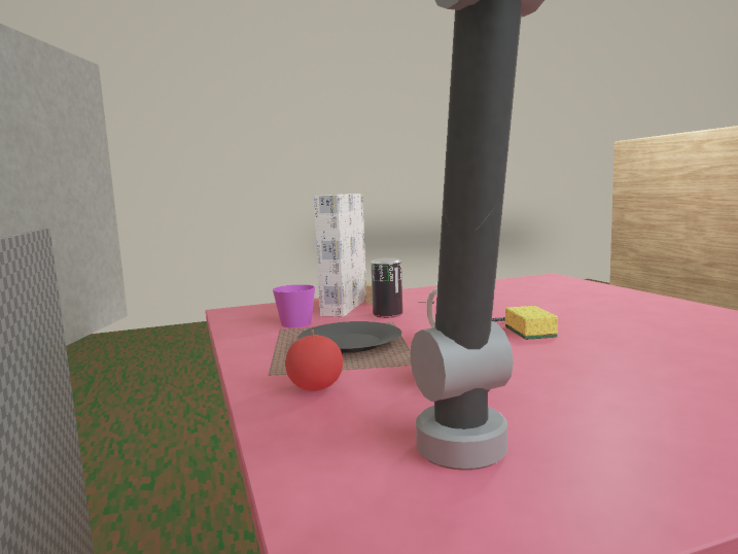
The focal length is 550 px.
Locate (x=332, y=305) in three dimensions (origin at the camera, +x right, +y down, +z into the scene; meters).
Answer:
(-0.079, 0.062, 1.195)

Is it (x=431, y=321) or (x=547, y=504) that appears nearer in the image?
(x=547, y=504)

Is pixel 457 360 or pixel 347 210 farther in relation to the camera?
pixel 347 210

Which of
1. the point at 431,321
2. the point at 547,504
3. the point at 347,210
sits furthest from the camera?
the point at 347,210

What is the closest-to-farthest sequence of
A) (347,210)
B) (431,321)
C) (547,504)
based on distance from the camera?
(547,504) → (431,321) → (347,210)

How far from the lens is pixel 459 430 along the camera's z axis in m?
0.54

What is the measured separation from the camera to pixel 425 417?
1.870 ft

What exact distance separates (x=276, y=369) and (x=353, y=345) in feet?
0.51

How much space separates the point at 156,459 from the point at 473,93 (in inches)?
100.71

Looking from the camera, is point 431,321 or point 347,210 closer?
point 431,321

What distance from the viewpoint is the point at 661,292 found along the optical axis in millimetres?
1654

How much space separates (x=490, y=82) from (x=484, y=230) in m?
0.12

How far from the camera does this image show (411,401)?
2.317ft

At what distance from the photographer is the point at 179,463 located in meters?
2.50

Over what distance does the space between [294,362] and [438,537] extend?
0.35m

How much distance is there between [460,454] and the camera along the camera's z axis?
523 millimetres

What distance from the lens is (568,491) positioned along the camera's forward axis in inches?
19.07

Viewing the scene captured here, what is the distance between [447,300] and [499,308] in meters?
0.73

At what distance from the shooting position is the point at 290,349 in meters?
0.75

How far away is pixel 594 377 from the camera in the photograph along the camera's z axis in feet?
2.51

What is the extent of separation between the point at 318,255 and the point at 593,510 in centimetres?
82.4

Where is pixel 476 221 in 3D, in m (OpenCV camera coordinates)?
(0.095, -0.049, 0.486)

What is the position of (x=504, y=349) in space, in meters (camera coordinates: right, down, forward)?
(0.134, 0.071, 0.536)
